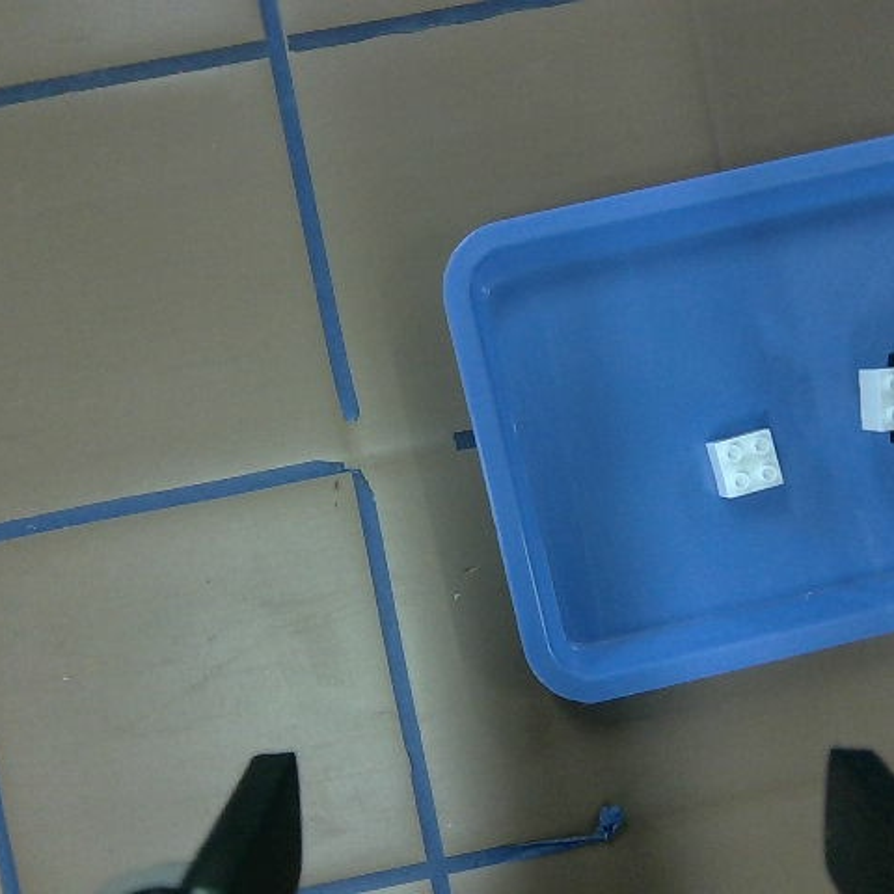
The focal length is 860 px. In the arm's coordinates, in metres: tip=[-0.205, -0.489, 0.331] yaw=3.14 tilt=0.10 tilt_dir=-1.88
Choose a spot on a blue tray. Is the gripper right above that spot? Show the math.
Blue tray: at (650, 325)
Where the gripper would land: (507, 551)
Error right in the picture ≈ 0.086 m
Error up in the picture ≈ 0.125 m
Picture right, in the arm's axes = (cos(yaw), sin(yaw)) = (cos(3.14), sin(3.14)) = (-1.000, 0.002)
Picture up, in the arm's axes = (-sin(yaw), cos(yaw)) = (-0.002, -1.000)
Move = error right × picture right + error up × picture up = 0.086 × (-1.000, 0.002) + 0.125 × (-0.002, -1.000) = (-0.086, -0.125) m
Goal = tip + move = (-0.205, -0.489) + (-0.086, -0.125) = (-0.291, -0.614) m
Length of the move = √((-0.086)² + (-0.125)²) = 0.152 m
Lined up (within 0.02 m)? 0.152 ≥ 0.02, so no
